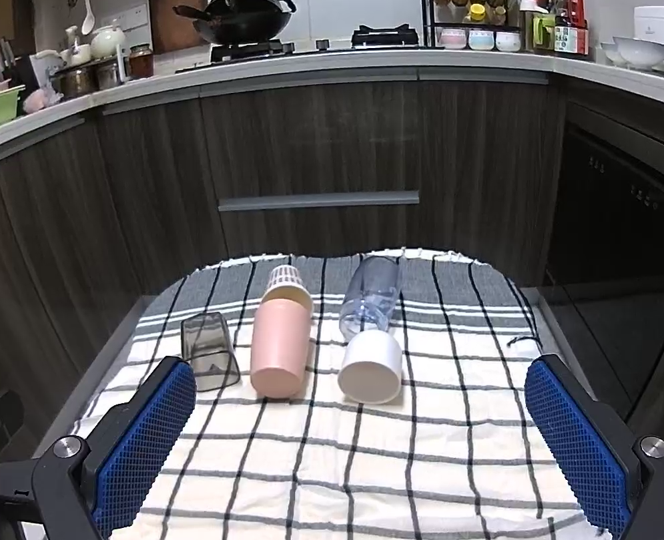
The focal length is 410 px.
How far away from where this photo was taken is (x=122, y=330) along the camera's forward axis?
1278 mm

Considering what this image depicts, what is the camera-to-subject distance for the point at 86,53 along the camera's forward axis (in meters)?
1.31

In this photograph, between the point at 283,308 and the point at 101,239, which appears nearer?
the point at 283,308

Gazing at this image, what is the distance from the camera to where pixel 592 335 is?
33.58 inches

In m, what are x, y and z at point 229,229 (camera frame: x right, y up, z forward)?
(-0.315, 0.122, 1.229)

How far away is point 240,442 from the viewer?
1.340ft

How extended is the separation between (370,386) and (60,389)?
96.4cm

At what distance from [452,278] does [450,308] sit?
8.2cm

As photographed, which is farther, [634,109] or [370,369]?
[634,109]

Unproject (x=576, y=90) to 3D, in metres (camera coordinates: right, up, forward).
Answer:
(0.608, 0.444, 0.825)

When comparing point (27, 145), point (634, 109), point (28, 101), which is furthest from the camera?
point (28, 101)

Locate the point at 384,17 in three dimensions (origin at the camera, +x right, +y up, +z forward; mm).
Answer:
(185, 950, 1336)

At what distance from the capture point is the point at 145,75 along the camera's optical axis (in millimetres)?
1384

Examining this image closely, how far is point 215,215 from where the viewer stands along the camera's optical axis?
47.66 inches

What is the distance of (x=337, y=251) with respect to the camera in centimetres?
123.1

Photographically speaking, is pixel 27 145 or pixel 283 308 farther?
pixel 27 145

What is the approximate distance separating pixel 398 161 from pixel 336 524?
3.069 feet

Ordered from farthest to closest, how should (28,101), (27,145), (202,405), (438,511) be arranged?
(28,101) → (27,145) → (202,405) → (438,511)

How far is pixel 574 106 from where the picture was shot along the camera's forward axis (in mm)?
850

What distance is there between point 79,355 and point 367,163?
1.00 meters

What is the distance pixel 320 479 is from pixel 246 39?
125.8 cm

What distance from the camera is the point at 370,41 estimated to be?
1.09 m

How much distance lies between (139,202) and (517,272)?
4.029 ft
